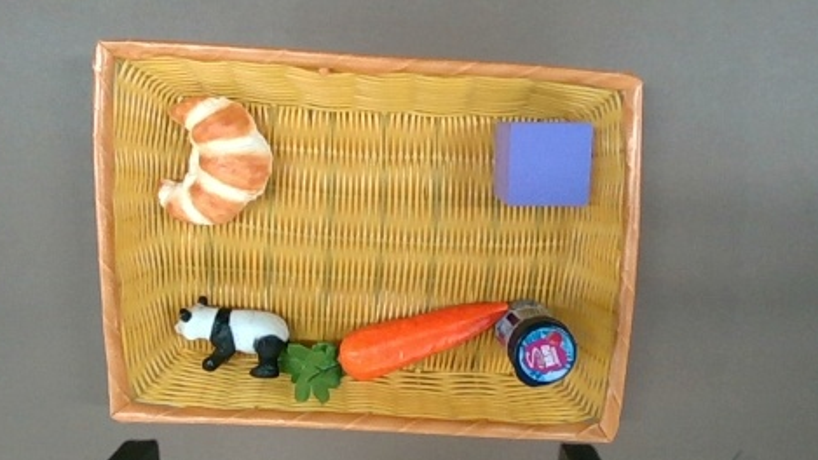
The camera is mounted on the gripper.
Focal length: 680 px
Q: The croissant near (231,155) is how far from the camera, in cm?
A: 49.7 centimeters from the camera.
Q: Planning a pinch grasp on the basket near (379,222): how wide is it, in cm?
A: Best guess: 27.7 centimeters.
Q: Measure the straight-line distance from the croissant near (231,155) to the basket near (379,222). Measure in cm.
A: Roughly 13.2 centimeters in a straight line.
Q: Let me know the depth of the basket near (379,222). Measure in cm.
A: That's 55.7 centimeters.
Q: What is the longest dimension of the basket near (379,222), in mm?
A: Roughly 397 millimeters at its longest.
